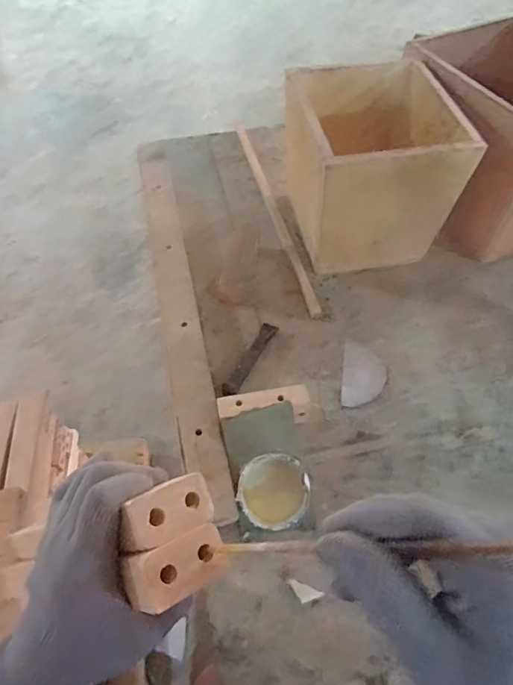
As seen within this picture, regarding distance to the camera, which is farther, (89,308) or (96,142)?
(96,142)

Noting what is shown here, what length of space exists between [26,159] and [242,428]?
2.35 metres

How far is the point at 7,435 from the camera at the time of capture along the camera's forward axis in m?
0.78

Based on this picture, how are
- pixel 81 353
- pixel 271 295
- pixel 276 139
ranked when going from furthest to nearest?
pixel 81 353 → pixel 276 139 → pixel 271 295

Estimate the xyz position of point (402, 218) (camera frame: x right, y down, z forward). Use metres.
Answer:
(0.224, -0.191, 0.728)

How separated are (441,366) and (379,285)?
0.590 ft

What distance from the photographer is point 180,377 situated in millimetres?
658

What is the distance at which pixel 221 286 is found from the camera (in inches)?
30.39

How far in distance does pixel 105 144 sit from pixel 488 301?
2316 mm

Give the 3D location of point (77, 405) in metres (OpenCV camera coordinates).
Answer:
(-0.574, 0.203, 1.522)

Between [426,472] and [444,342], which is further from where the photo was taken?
[444,342]

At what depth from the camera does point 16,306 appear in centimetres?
183.0

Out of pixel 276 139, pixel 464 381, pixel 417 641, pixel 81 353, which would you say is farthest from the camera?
pixel 81 353

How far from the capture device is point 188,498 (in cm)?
27.3

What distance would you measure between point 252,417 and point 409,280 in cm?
39.5

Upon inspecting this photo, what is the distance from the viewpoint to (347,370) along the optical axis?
704 mm

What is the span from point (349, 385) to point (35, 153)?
2379 millimetres

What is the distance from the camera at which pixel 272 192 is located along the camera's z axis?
94.0 centimetres

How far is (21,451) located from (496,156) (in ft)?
2.90

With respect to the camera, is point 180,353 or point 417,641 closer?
point 417,641

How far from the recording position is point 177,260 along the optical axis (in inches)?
31.02

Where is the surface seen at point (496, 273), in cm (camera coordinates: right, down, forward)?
(41.8, -12.0, 82.6)

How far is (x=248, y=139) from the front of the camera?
1067mm
